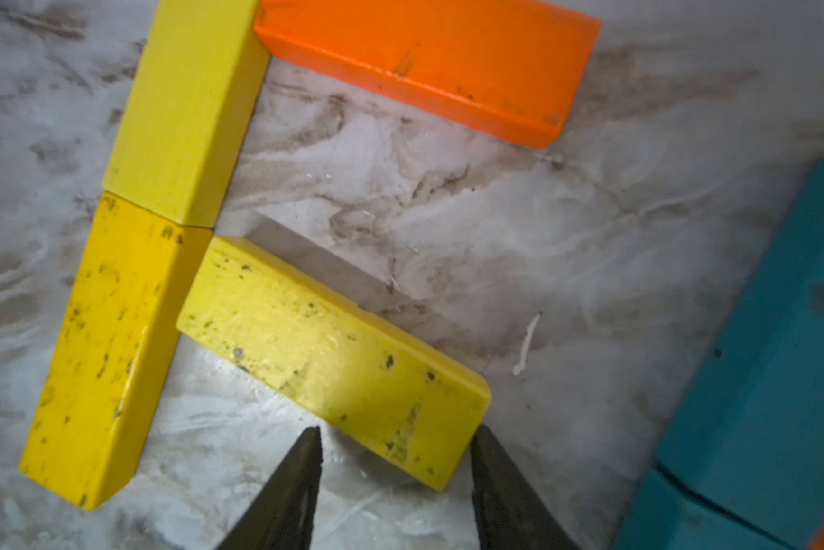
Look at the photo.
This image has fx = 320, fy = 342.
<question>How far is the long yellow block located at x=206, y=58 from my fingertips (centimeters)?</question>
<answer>approximately 11.9 centimeters</answer>
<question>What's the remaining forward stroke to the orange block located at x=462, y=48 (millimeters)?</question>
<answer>approximately 37 millimeters</answer>
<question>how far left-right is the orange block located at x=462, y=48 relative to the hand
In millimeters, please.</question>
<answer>16 millimeters to the right</answer>
